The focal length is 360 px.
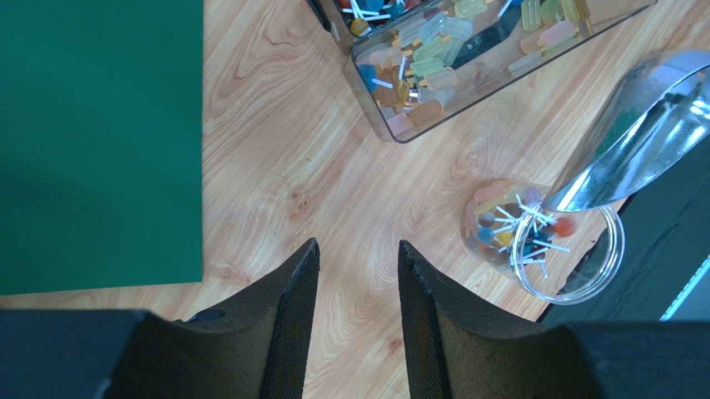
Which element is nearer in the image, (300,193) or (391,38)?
(391,38)

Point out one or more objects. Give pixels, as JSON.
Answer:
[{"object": "glass jar", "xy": [596, 275]}]

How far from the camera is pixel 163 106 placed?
0.951ft

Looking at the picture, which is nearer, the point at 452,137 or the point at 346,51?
the point at 346,51

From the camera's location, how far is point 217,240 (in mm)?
318

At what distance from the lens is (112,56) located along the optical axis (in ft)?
0.91

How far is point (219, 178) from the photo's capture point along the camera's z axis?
310 mm

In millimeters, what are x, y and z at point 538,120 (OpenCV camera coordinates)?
(171, -79, 343)

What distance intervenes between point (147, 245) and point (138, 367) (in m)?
0.31

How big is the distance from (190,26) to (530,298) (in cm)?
40.4

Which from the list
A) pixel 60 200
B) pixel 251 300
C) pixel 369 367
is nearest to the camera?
pixel 251 300

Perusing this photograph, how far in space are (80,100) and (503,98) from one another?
355 mm

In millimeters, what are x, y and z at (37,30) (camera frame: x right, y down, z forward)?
(-235, -126, 261)

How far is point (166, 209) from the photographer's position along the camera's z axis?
301 mm

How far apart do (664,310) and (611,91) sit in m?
0.25

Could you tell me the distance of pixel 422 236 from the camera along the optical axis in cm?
34.5

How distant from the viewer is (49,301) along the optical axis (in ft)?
1.00

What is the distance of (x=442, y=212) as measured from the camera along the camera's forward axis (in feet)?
1.13
